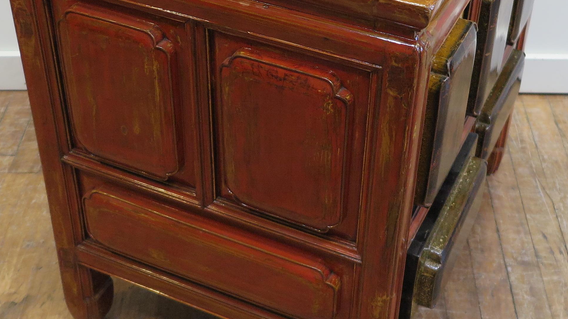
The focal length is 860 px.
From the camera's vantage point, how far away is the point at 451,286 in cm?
136

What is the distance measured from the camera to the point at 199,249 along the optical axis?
1.05 m

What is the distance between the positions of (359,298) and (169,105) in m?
0.30

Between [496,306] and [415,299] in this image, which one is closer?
[415,299]

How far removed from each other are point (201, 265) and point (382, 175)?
315mm

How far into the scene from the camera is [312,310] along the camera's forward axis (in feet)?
3.36

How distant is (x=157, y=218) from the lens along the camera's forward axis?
1.05 metres

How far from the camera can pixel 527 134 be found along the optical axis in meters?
1.68

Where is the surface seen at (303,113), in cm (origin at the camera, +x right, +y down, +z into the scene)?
(2, -5, 85)

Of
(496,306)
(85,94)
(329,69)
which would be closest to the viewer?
(329,69)

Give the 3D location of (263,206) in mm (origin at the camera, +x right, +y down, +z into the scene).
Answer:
(-22, 52, 955)

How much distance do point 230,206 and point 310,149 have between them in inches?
6.3

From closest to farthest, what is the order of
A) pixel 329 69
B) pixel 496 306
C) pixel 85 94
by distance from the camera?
pixel 329 69 < pixel 85 94 < pixel 496 306

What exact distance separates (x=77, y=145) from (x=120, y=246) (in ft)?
0.52

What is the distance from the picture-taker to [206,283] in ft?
3.59

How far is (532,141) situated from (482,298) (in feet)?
1.45

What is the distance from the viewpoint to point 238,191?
960mm

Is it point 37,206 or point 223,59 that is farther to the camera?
point 37,206

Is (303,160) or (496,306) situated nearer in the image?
(303,160)

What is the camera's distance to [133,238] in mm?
1100

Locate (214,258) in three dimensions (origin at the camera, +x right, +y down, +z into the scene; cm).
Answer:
(-8, 12, 105)

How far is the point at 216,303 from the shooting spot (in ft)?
3.63

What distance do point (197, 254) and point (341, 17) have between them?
403 mm
